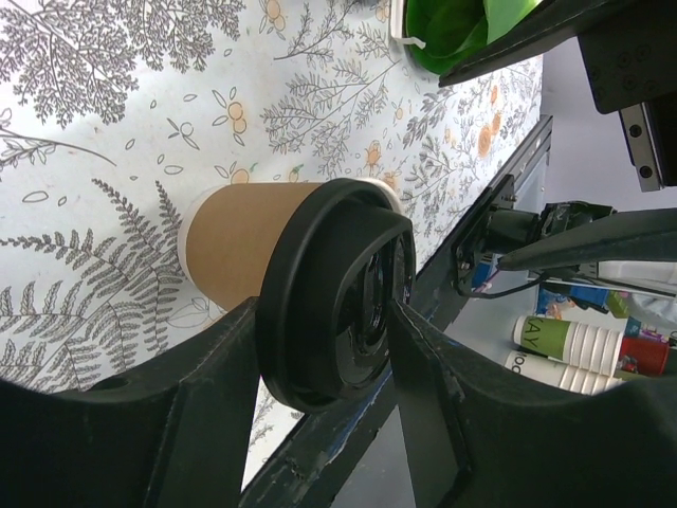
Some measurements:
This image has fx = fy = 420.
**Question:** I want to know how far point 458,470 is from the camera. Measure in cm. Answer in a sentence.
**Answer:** Point 458,470 is at a depth of 7.0 centimeters.

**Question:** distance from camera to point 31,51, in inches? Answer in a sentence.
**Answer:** Point 31,51 has a depth from the camera of 5.9 inches.

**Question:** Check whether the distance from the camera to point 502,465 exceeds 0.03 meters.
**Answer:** yep

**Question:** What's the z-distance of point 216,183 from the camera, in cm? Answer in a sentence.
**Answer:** Relative to the camera, point 216,183 sits at a depth of 22.2 centimeters.

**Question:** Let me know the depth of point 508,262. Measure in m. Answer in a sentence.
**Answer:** Looking through the camera, point 508,262 is about 0.179 meters away.

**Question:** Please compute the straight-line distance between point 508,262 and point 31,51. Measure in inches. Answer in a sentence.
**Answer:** In the real scene, point 508,262 and point 31,51 are separated by 8.0 inches, point to point.

